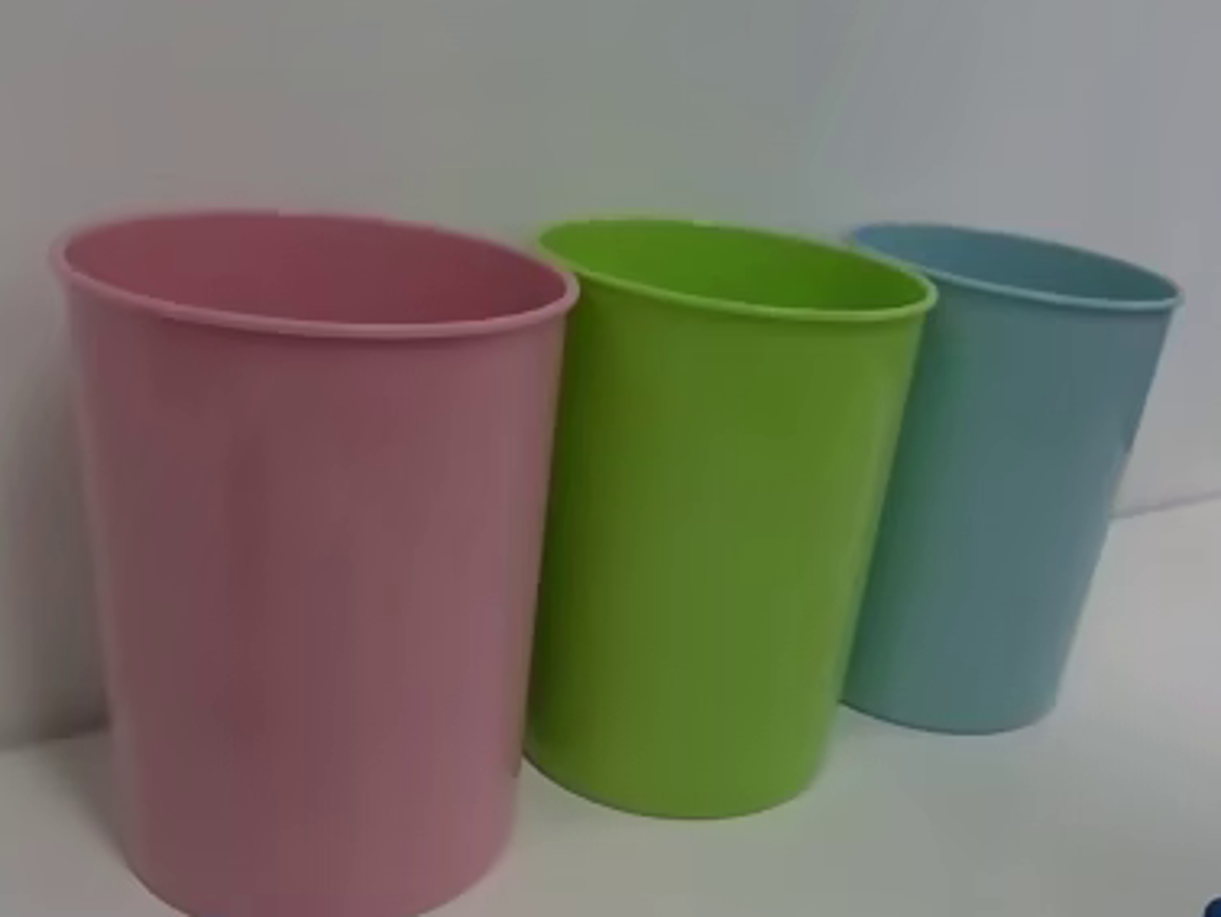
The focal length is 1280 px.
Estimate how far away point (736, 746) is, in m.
0.530
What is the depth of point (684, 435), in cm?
46.6
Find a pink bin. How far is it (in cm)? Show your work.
Location: (309, 552)
Edge pixels: (95, 573), (539, 573)
Size in the image = 539 - 95 = 444 px
Physical size: about 14.4 cm
Distance from the camera = focal length * physical size / size in the image = 1280 * 14.4 / 444 = 41.5 cm
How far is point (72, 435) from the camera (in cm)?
48.9
